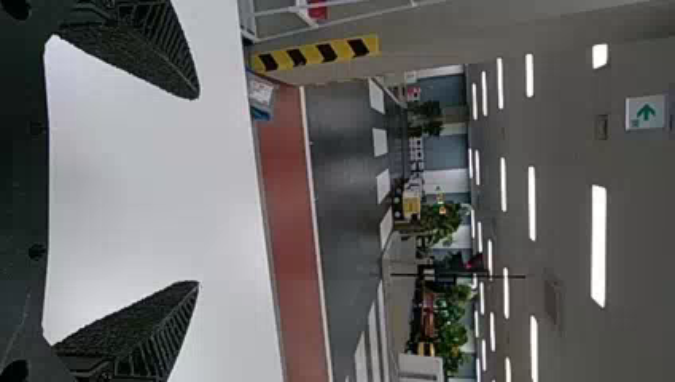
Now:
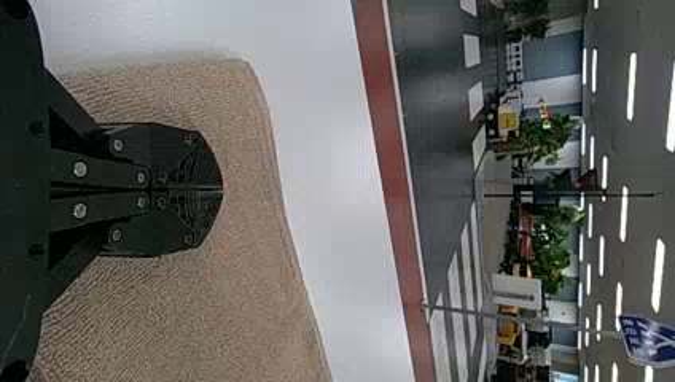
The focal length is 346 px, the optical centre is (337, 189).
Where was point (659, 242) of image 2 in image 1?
[533, 319]
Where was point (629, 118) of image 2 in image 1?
[504, 211]
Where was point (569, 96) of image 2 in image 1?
[460, 186]
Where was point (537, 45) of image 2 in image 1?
[434, 141]
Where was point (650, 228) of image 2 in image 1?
[525, 307]
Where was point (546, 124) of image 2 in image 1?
[442, 210]
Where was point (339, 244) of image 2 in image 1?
[225, 355]
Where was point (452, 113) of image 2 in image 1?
[362, 196]
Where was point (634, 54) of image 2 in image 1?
[503, 159]
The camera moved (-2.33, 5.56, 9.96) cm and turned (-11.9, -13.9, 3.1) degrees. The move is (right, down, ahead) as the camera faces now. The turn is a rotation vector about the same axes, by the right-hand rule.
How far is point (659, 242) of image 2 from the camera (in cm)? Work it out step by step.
In image 1: (533, 319)
Lens distortion: small
Without the rotation = (533, 319) rotated by (11.9, 13.9, -3.1) degrees = (654, 244)
Disparity in x = 654 − 659 = -5 px, too small to triangulate
Depth ≈ 514.5 cm
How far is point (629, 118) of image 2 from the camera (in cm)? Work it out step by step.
In image 1: (504, 211)
Lens distortion: small
Without the rotation = (504, 211) rotated by (11.9, 13.9, -3.1) degrees = (626, 123)
Disparity in y = 123 − 118 = 5 px, too small to triangulate
Depth ≈ 659.6 cm
